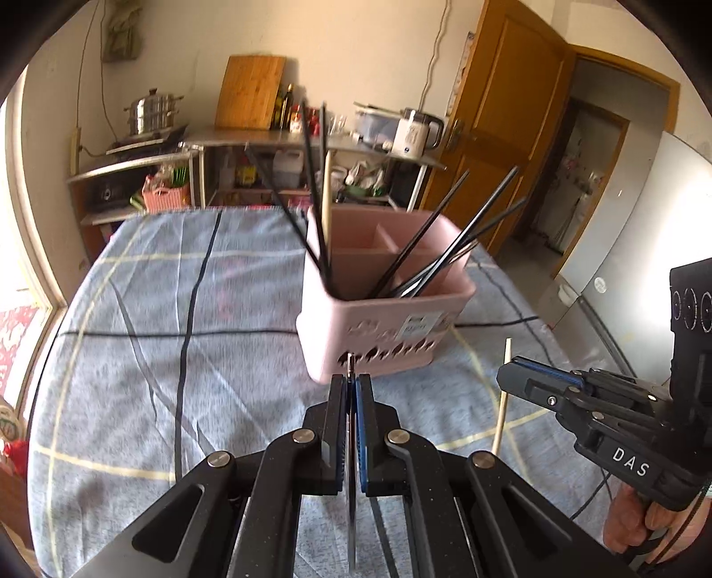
What's the camera's distance to point <395, 210>? -> 0.261 m
Can you tell how far point <576, 383> is from the camera? -> 0.110 m
Which sits further from the lens, point <147, 398> or point <385, 193>? -> point <385, 193>
Range to point <411, 384>? -> 0.283 m
Can you measure point <576, 383> to point <411, 384>? -> 0.187 m
